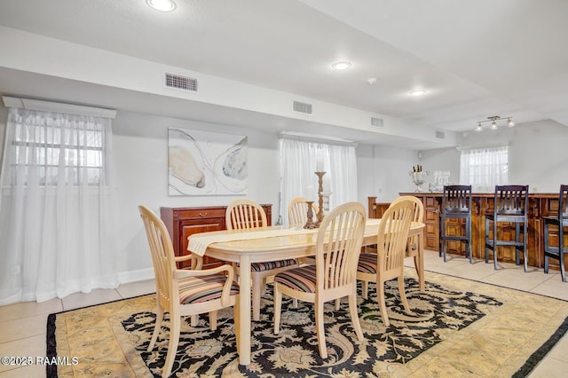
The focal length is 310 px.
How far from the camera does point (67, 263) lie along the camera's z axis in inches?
134

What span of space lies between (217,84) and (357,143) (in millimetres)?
3596

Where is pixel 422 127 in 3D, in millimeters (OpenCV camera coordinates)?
(2733, -1214, 6188)

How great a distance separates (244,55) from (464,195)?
145 inches

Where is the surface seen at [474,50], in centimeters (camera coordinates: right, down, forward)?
(153, -112, 253)

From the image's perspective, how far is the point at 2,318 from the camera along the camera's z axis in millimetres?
2713

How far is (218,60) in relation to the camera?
10.1 feet

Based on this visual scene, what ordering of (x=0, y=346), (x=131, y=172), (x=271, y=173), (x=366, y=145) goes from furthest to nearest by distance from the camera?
(x=366, y=145)
(x=271, y=173)
(x=131, y=172)
(x=0, y=346)

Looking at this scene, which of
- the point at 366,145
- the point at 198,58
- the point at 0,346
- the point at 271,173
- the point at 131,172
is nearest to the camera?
the point at 0,346

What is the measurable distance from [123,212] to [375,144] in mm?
5054

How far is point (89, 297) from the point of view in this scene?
3258 mm

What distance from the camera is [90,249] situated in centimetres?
355

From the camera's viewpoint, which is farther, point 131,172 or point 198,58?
point 131,172

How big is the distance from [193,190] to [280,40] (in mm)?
2404

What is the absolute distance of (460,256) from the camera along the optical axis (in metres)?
4.88

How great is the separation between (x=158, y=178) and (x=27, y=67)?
1843mm

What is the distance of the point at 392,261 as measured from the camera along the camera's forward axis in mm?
2586

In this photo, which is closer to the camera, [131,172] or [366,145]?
[131,172]

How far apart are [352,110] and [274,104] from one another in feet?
4.97

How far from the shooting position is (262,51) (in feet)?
9.50

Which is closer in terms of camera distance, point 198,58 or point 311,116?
point 198,58

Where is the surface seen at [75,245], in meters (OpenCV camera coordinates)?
(-2.31, 0.63, 3.50)

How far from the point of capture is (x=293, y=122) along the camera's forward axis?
4477 mm
